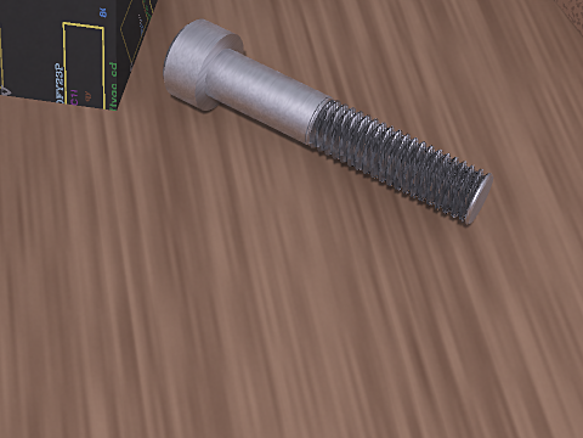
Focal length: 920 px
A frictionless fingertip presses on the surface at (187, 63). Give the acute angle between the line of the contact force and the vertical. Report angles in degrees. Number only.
40
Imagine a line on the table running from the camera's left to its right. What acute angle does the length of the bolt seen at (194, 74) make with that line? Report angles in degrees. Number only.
33
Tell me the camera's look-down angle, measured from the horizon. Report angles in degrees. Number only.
59
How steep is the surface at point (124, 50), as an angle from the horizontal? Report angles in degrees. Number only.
90
